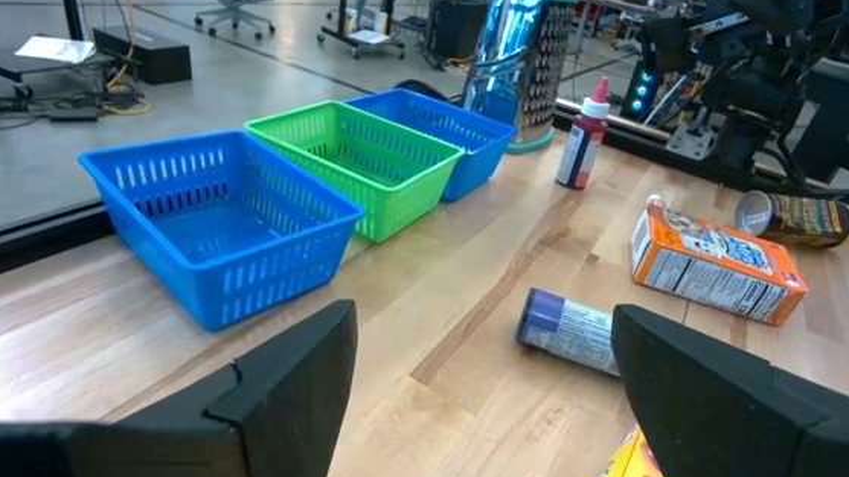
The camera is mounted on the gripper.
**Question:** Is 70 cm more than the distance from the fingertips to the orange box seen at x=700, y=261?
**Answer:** Yep.

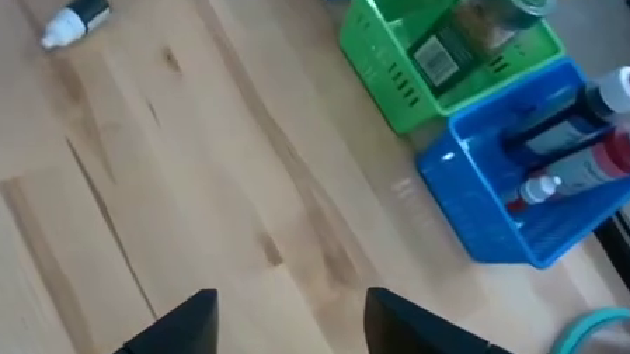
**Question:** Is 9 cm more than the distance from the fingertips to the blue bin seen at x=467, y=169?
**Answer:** Nope.

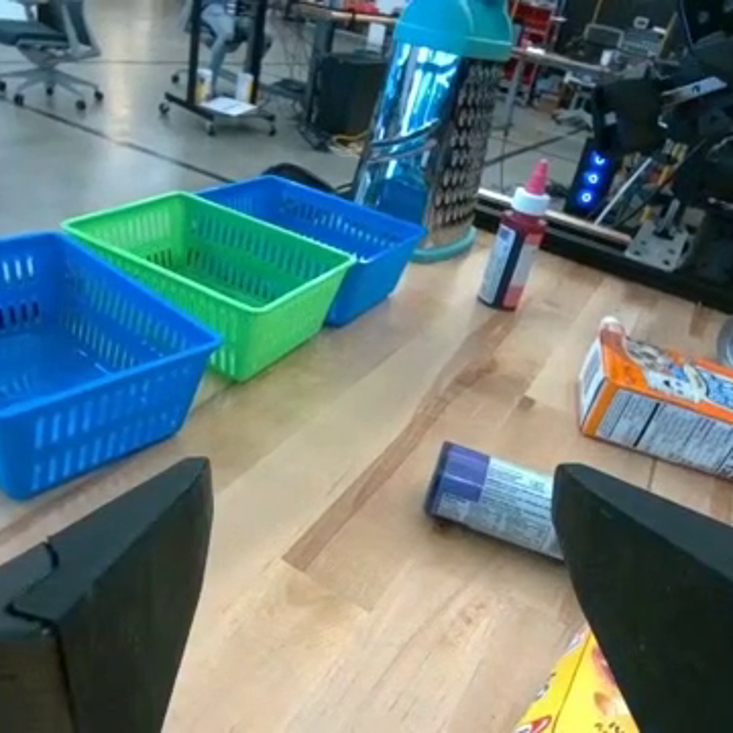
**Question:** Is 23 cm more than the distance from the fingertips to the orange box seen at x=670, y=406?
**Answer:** Nope.

